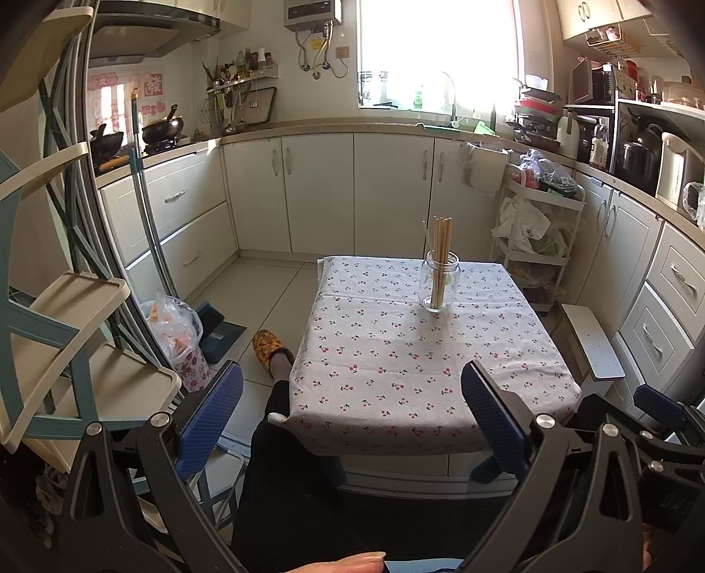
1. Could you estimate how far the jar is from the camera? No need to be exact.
534 millimetres
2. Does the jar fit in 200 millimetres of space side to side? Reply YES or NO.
YES
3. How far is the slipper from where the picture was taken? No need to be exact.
969 millimetres
